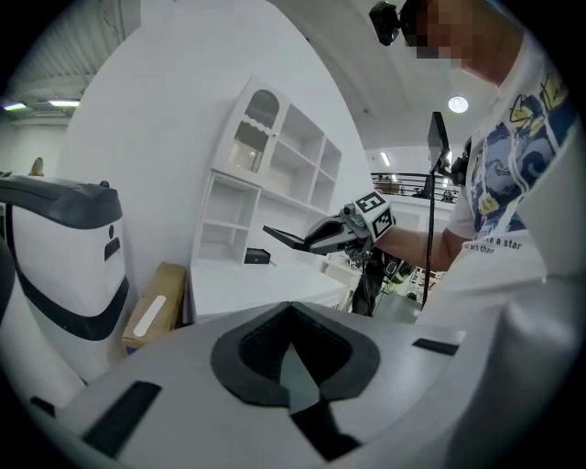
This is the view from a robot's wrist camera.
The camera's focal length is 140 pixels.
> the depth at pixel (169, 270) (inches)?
24.1 inches.
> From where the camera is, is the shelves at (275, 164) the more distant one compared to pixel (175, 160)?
Yes.
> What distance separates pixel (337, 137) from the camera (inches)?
53.5 inches.
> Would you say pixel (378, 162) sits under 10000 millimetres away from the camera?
Yes.
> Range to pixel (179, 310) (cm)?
47.7 centimetres.
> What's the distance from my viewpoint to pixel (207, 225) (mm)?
833 millimetres.
